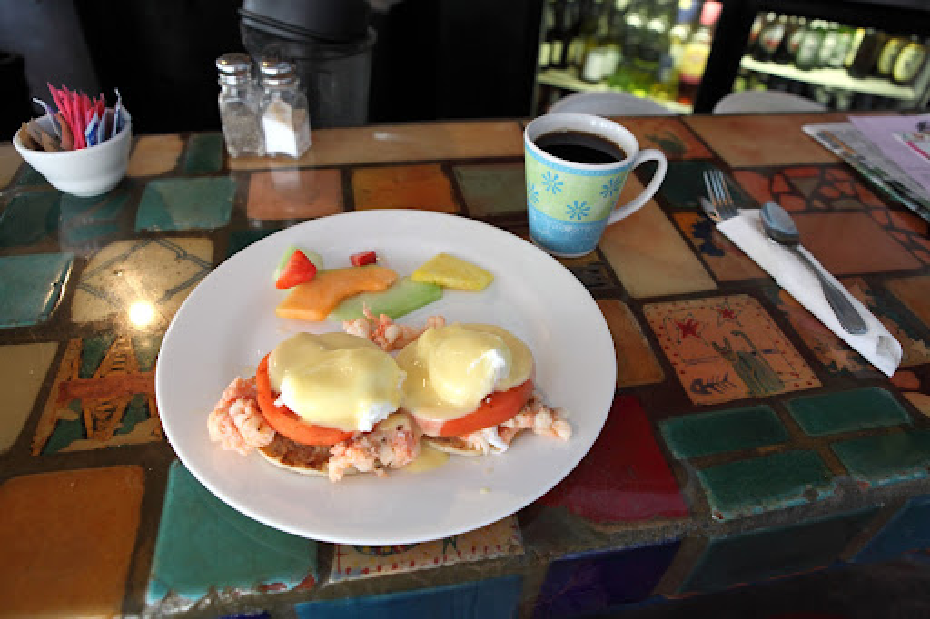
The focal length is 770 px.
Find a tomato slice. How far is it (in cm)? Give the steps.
Pixel: (485, 412)
Edge pixels: (427, 432), (531, 393)
Span in the image = sqrt((531 - 427)**2 + (432 - 393)**2) = 111 px
Actual span ~ 6.3 cm
Depth = focal length * actual span / span in the image = 770 * 6.3 / 111 = 43.7 cm
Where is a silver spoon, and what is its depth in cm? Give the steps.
Pixel: (792, 242)
Edge pixels: (763, 204), (861, 333)
Span in the image = sqrt((861 - 763)**2 + (333 - 204)**2) = 162 px
Actual span ~ 13.1 cm
Depth = focal length * actual span / span in the image = 770 * 13.1 / 162 = 62.3 cm
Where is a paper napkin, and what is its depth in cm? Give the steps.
Pixel: (811, 289)
Edge pixels: (725, 220), (898, 363)
Span in the image = sqrt((898 - 725)**2 + (363 - 220)**2) = 224 px
Actual span ~ 17.2 cm
Depth = focal length * actual span / span in the image = 770 * 17.2 / 224 = 59.1 cm
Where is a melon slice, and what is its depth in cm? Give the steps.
Pixel: (333, 291)
Edge pixels: (275, 311), (391, 269)
Span in the image = sqrt((391 - 275)**2 + (311 - 269)**2) = 123 px
Actual span ~ 8.6 cm
Depth = focal length * actual span / span in the image = 770 * 8.6 / 123 = 53.8 cm
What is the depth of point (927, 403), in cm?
51.0
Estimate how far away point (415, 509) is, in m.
0.412
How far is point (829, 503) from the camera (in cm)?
45.7
